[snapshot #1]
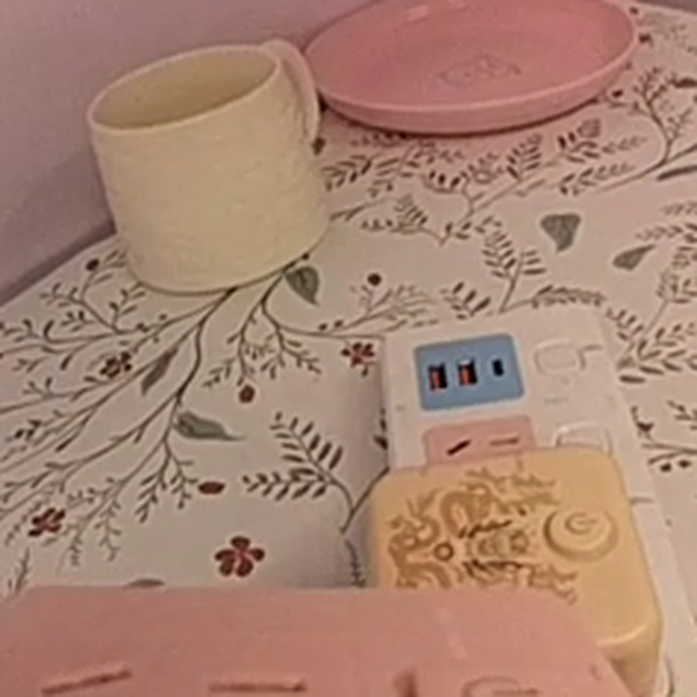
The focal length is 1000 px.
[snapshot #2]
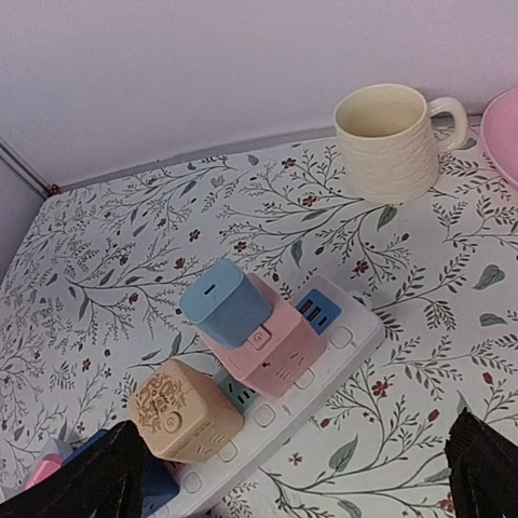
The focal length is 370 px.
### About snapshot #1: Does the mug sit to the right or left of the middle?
Left.

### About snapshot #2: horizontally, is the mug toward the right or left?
Right.

